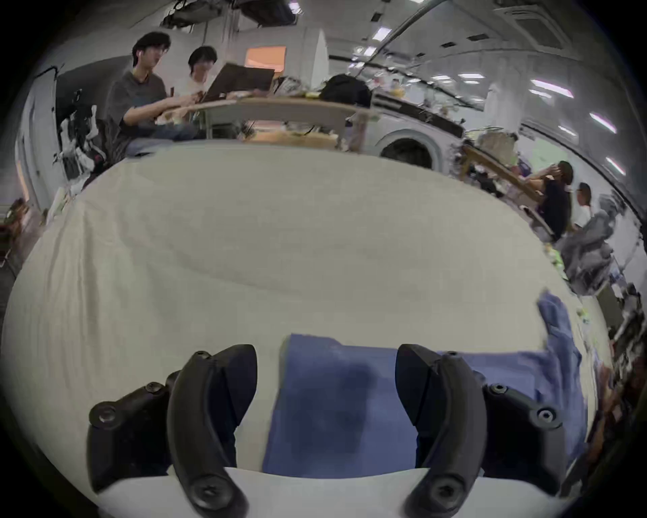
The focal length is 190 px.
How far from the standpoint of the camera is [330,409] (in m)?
0.100

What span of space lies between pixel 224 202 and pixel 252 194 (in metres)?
0.041

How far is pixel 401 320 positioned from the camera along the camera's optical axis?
0.513 ft

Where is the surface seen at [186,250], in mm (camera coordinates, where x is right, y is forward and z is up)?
(-141, 164, 9)

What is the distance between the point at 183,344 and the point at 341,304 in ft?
0.437

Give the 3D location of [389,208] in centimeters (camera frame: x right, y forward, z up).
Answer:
(10.1, 27.7, 7.9)

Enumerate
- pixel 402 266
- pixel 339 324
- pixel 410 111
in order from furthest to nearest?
pixel 410 111 > pixel 402 266 > pixel 339 324

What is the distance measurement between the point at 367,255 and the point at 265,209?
134 mm

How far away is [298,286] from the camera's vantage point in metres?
0.163

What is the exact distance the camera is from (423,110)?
27.27 inches

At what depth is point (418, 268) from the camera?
7.95 inches

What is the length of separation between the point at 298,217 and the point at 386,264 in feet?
0.381

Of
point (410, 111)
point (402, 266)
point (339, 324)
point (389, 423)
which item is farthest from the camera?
point (410, 111)

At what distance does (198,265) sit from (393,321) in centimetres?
18.5

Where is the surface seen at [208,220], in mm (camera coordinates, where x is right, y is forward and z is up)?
(-135, 197, 46)

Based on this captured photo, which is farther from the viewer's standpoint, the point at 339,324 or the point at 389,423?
the point at 339,324

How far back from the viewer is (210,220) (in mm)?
198

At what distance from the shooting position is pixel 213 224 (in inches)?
7.67

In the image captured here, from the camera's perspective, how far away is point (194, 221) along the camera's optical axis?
193 millimetres

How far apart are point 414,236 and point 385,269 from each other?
8.8cm

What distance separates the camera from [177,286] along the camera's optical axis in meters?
0.140

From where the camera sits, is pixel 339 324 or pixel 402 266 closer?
pixel 339 324

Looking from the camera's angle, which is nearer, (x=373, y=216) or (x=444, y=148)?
(x=373, y=216)
